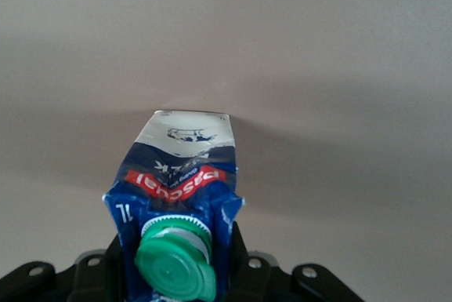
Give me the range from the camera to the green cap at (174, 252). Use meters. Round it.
around 0.12 meters
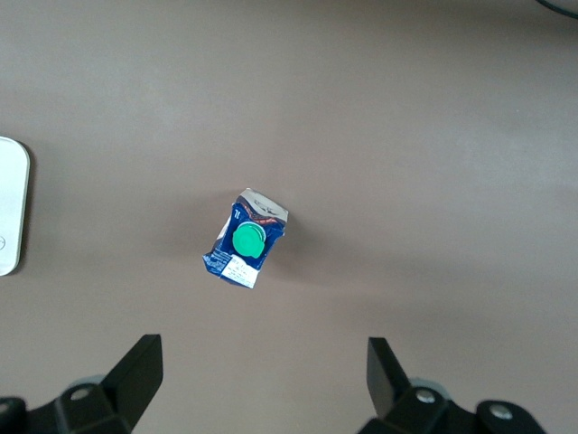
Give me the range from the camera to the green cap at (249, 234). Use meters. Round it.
around 0.35 meters
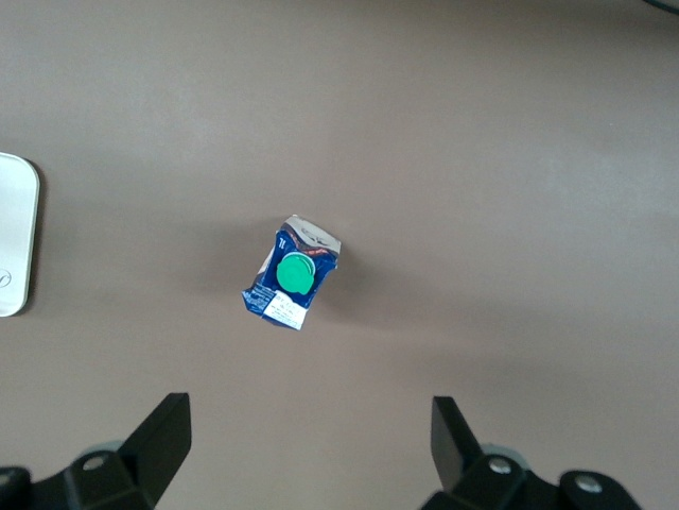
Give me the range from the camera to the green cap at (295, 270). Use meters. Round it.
around 0.35 meters
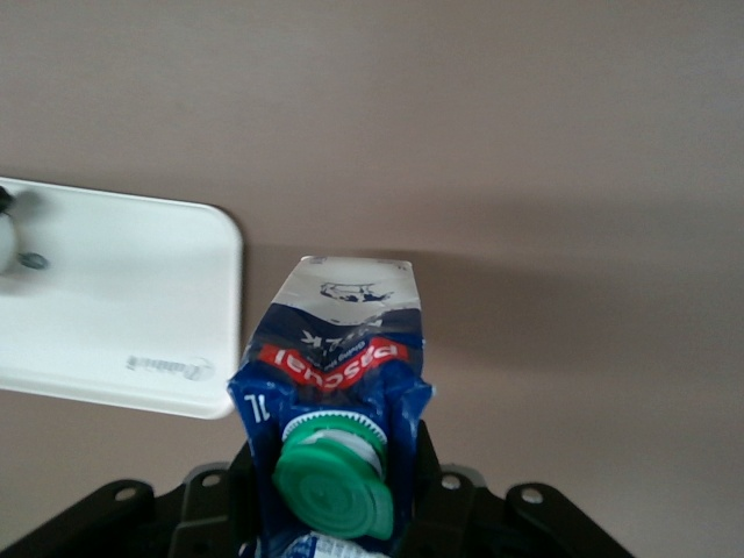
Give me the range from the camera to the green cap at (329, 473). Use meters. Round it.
around 0.12 meters
